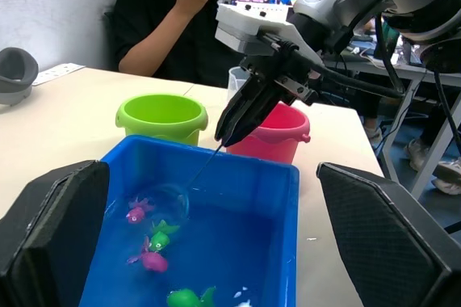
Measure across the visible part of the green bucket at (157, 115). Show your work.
True size ≈ 11.0 cm
Edges: (118, 109), (207, 123)
Size in the image = √((207 − 118)² + (123 − 109)²) = 90 px
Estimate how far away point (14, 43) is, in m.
0.707
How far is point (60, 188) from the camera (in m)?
0.068
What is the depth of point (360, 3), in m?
0.263
